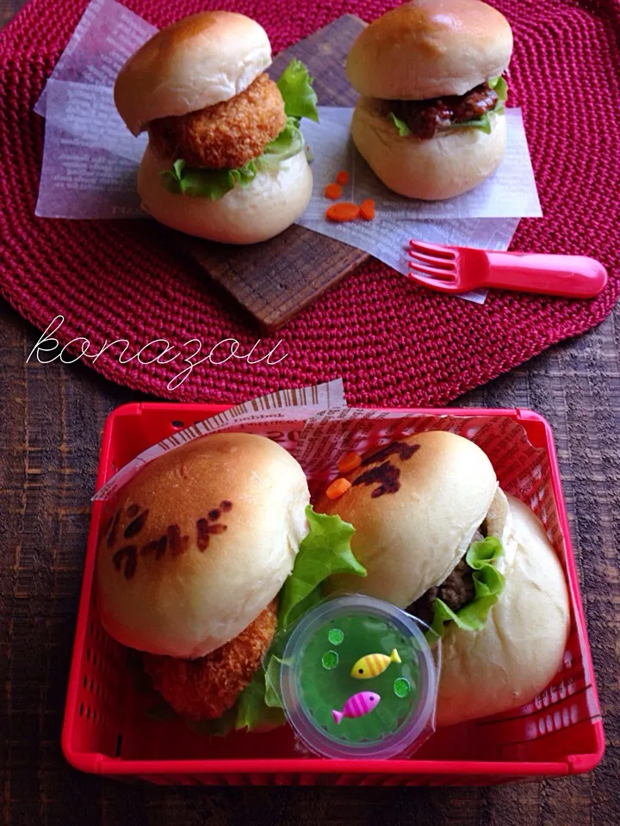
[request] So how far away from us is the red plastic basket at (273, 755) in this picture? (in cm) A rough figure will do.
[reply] Close to 37 cm.
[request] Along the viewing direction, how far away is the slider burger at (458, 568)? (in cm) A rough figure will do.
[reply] Depth: 36 cm.
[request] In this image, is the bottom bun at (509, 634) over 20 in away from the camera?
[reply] no
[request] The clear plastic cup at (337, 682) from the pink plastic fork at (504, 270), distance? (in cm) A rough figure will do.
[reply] Around 21 cm.
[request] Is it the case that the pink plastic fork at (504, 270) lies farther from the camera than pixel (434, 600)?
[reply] yes
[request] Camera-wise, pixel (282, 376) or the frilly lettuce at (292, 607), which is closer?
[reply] The closer one is the frilly lettuce at (292, 607).
